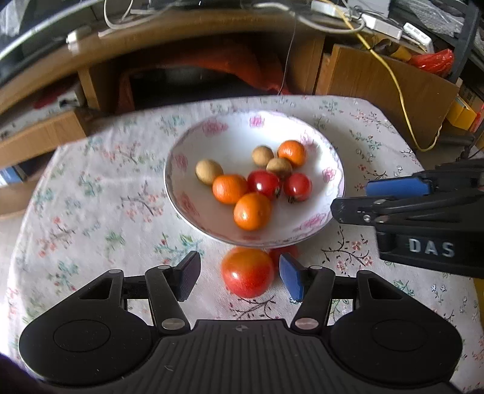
> Is the large tomato at pixel [247, 272] more than 8 centimeters wide?
a: No b: Yes
a
> In the displayed image, does the large tomato at pixel [247, 272] lie down or up relative to the floral-rimmed bowl at pixel [178, 194]?
a: up b: down
b
